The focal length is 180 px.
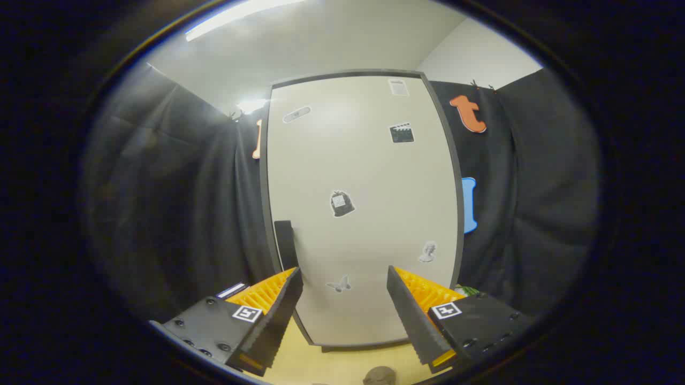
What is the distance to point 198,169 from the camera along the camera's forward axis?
65.6cm

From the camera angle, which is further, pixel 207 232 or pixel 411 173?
pixel 207 232

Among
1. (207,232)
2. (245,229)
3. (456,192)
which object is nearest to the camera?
(456,192)

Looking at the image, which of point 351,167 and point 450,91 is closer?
point 351,167

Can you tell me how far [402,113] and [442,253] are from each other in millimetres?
307

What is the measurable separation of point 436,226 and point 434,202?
5.0 centimetres

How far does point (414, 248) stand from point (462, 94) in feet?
3.67

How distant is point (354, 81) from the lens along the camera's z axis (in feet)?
0.92

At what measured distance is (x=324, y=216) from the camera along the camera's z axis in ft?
0.94

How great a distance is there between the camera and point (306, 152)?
11.26 inches

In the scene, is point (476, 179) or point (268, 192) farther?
point (476, 179)

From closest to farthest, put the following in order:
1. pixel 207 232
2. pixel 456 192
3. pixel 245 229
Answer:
pixel 456 192
pixel 207 232
pixel 245 229

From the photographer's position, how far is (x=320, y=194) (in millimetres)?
286

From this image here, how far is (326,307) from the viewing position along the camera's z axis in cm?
29.0

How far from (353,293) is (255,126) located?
3.681ft

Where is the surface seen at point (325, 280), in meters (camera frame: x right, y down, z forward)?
(-0.039, 0.170, 0.288)

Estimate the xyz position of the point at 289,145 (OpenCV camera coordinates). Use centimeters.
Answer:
(-10.3, -11.0, 28.7)

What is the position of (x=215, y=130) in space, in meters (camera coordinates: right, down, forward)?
(-0.779, -0.467, 0.739)

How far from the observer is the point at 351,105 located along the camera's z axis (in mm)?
282

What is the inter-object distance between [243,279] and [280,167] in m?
0.93

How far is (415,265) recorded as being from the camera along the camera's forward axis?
0.917 feet

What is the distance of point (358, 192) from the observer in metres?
0.28

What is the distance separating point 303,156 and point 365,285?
0.29m
